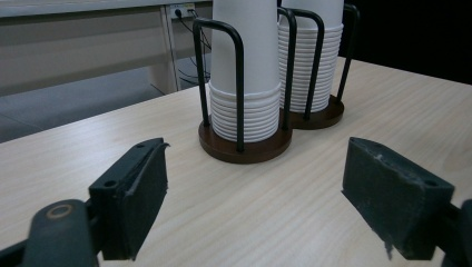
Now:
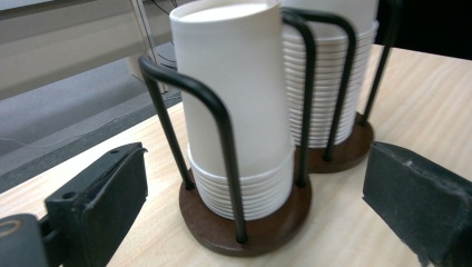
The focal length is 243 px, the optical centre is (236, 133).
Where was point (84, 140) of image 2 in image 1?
hidden
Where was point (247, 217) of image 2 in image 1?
[244, 139]
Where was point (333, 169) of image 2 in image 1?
[309, 126]
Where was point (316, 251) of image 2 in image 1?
[289, 165]
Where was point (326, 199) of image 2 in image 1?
[301, 142]
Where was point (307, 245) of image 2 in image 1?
[283, 161]
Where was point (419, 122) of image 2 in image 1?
[381, 109]
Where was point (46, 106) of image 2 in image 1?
[68, 103]
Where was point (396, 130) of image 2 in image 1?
[363, 111]
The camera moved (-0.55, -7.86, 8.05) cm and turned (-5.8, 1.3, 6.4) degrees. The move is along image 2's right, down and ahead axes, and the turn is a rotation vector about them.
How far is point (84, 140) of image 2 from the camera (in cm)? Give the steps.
Match in image 1: hidden, so can't triangulate
Estimated depth: about 138.5 cm
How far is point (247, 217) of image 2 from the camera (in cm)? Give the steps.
Match in image 1: (244, 139)
Lens distortion: small
Corrected for the turn = (244, 139) rotated by (5.8, -1.3, -6.4) degrees = (238, 114)
Parallax in y = 114 - 217 = -103 px
Pixels from centre = 114 - 133 = -19 px
Depth = (focal length * move down - pixels from centre * move ahead) / parallax = (243 * (-7.86) - (-19) * 8.05) / (-103) = (-1909.98 - (-152.95)) / (-103) = -1757.03 / (-103) = 17.1 cm
